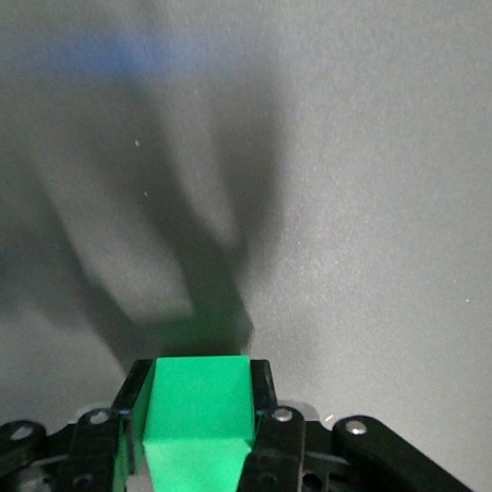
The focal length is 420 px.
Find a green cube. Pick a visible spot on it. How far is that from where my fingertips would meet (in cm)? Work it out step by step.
Where the fingertips would meet: pixel (202, 402), depth ≈ 16.4 cm
Green cube: pixel (200, 423), depth ≈ 12.7 cm
Ahead = object depth - fingertip depth = 12.7 - 16.4 = -3.7 cm
Right of the fingertips ≈ 0.2 cm
Down from the fingertips ≈ -0.8 cm
Distance = sqrt(ahead^2 + right^2 + down^2) = sqrt((-3.7)^2 + 0.2^2 + (-0.8)^2) = 3.8 cm
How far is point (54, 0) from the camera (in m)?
0.101
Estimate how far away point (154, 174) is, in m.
0.126
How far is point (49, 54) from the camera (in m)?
0.106
